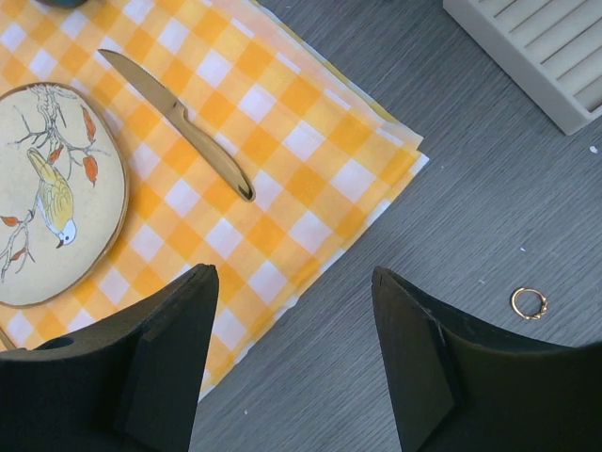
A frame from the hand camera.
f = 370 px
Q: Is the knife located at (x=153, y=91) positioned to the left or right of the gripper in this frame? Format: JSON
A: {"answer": "left"}
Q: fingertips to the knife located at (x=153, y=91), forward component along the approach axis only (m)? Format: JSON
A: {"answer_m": 0.221}
